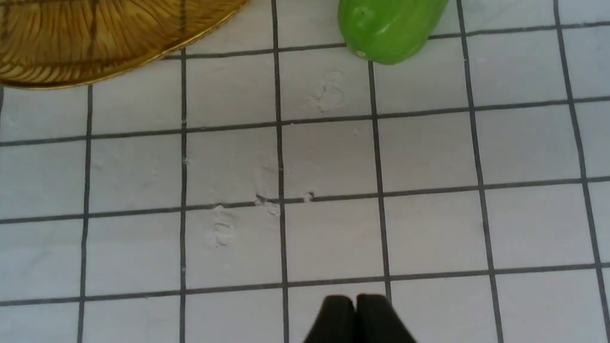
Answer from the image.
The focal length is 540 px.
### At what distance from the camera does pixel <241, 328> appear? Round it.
Close to 25 cm.

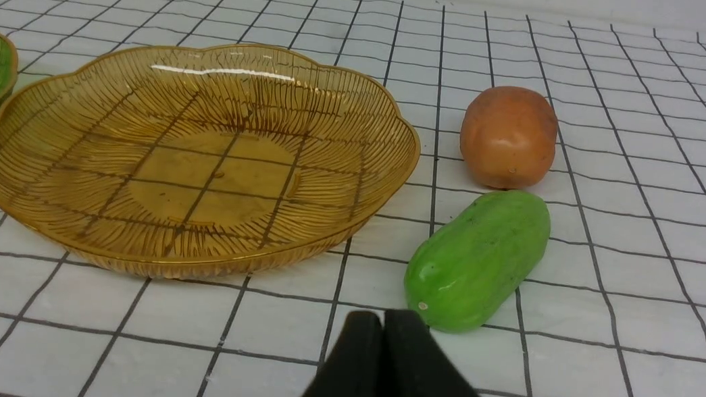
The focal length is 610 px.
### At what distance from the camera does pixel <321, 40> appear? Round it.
Close to 60 cm.

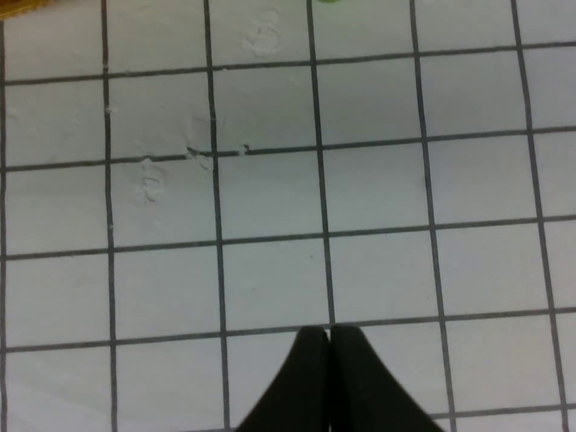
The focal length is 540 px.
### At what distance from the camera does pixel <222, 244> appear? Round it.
Close to 25 cm.

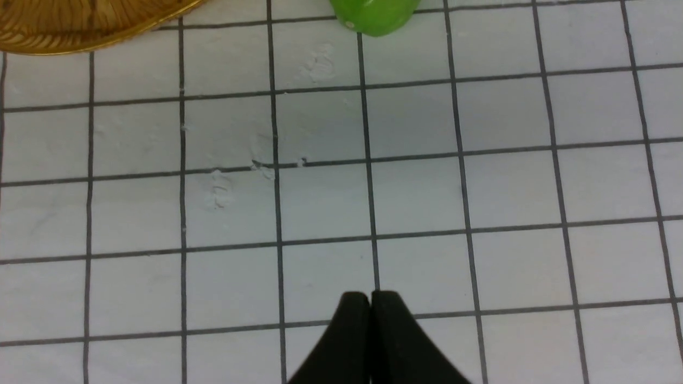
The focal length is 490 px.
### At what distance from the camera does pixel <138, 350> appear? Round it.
Close to 25 cm.

